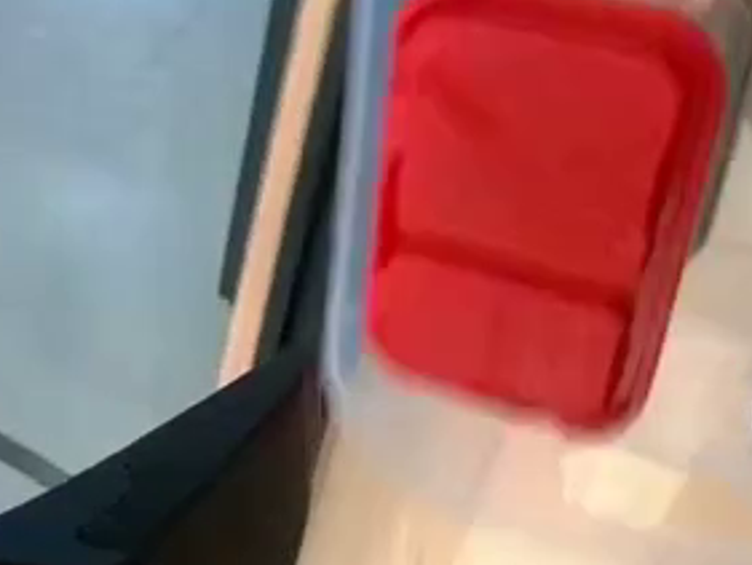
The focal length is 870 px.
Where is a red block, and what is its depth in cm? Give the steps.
Location: (544, 196)
Endpoints: (384, 165), (692, 235)
Size in the image = sqrt((692 - 384)**2 + (235 - 165)**2) = 316 px
True size ~ 4.3 cm
Distance from the camera = focal length * true size / size in the image = 870 * 4.3 / 316 = 11.8 cm
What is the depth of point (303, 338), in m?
0.234
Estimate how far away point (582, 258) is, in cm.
11.7
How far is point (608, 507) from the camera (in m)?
0.228
